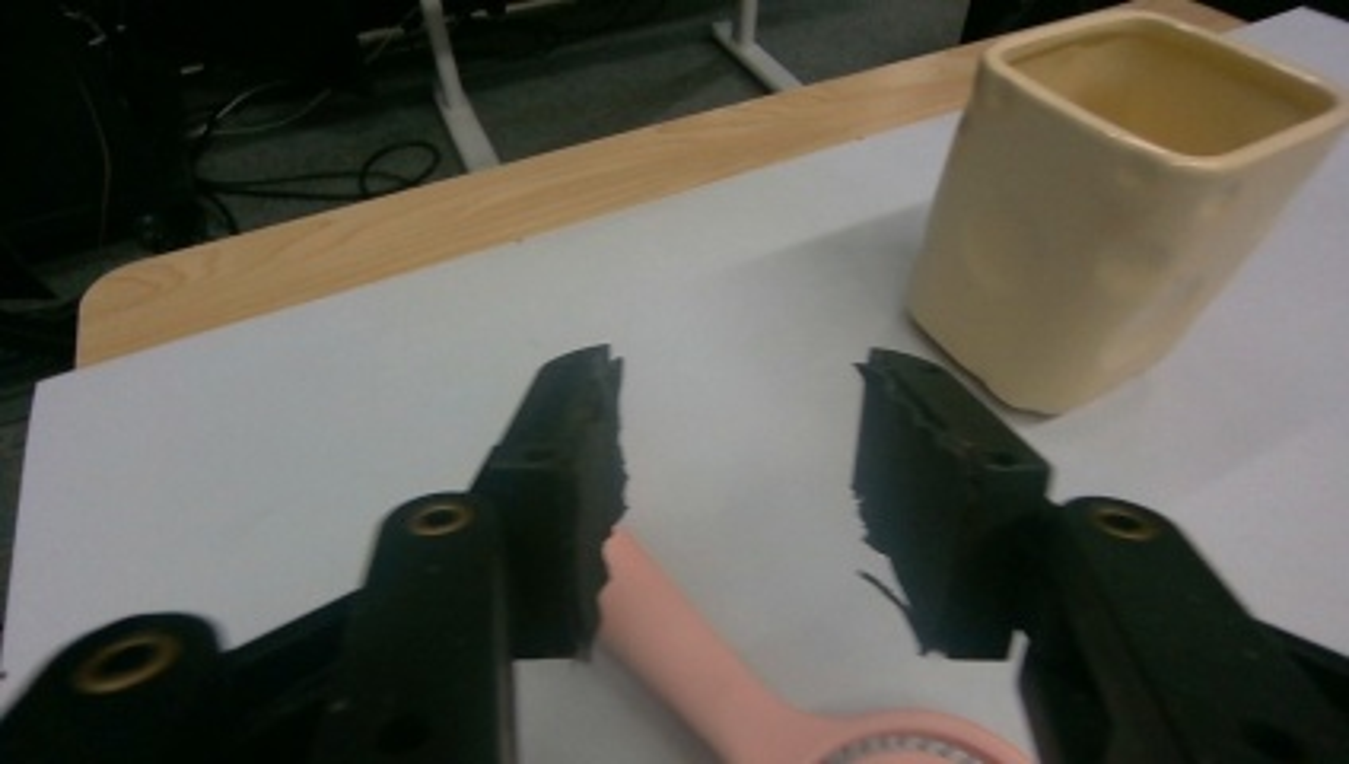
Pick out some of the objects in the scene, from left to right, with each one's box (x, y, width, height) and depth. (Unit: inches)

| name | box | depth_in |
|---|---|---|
| pink handheld tool | [601, 528, 427, 236] | 7.0 |
| beige ceramic cup | [907, 13, 442, 401] | 7.4 |

